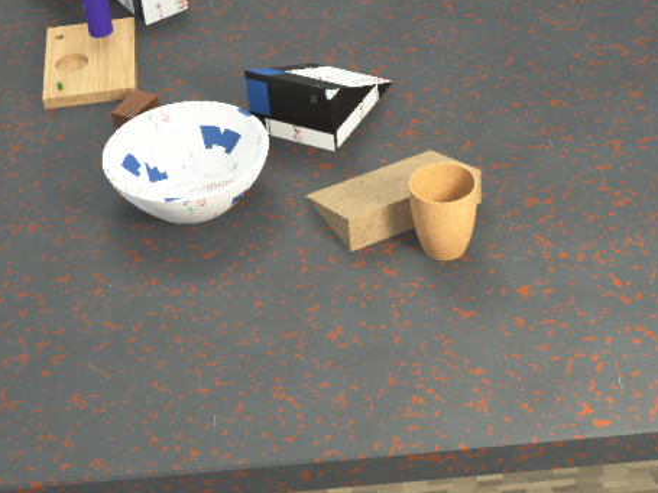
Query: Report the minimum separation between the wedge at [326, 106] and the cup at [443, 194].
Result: approx. 123 mm
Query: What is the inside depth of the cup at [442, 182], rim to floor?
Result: approx. 54 mm
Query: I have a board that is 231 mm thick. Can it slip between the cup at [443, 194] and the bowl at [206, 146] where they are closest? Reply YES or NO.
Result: NO
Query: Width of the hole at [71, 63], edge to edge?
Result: approx. 29 mm
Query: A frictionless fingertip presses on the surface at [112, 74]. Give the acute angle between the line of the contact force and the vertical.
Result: approx. 0°
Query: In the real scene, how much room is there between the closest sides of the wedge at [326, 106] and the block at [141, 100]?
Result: approx. 88 mm
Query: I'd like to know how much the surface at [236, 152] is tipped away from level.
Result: approx. 53°
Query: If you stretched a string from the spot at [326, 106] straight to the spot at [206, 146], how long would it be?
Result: approx. 100 mm
